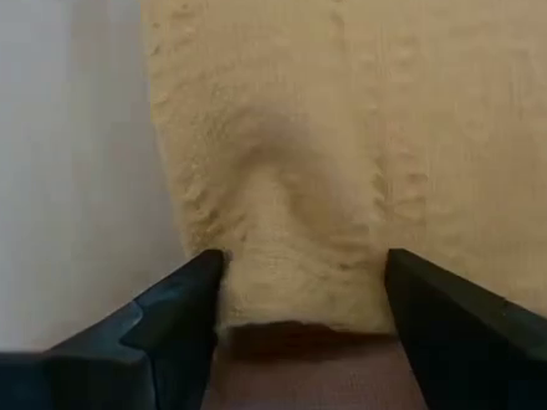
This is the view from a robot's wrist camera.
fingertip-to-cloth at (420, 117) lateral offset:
Right 3.1 cm
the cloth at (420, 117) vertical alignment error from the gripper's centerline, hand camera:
Up 4.0 cm
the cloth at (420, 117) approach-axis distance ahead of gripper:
1.5 cm
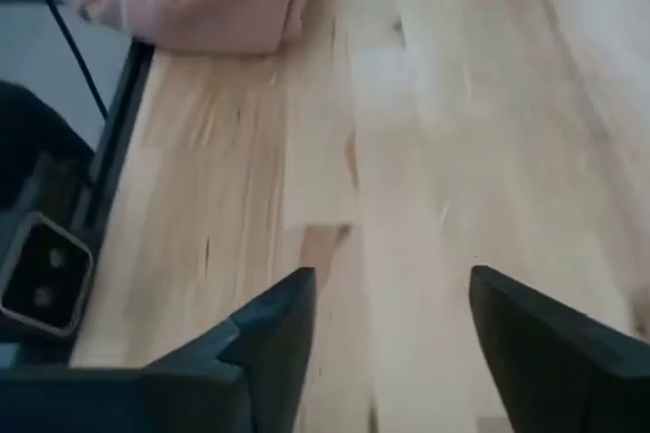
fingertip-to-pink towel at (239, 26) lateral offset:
Left 9.0 cm
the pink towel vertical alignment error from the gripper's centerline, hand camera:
Up 8.5 cm
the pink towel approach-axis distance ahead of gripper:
20.2 cm
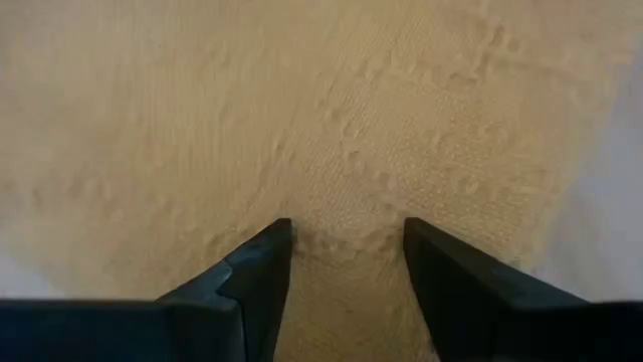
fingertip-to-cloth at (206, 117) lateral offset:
Left 5.3 cm
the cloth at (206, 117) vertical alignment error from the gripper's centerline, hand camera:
Up 3.6 cm
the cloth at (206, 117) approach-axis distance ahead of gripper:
2.5 cm
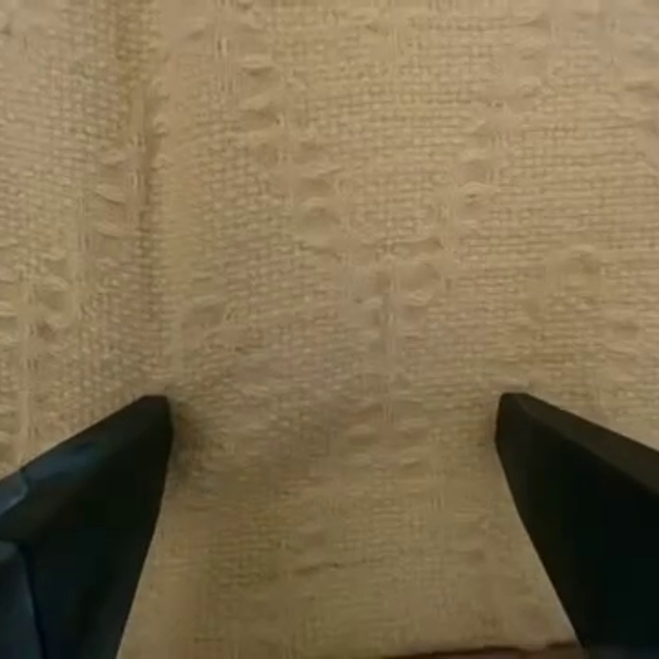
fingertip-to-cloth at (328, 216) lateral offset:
Left 0.2 cm
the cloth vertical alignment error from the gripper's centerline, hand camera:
Up 3.8 cm
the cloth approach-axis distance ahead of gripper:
0.8 cm
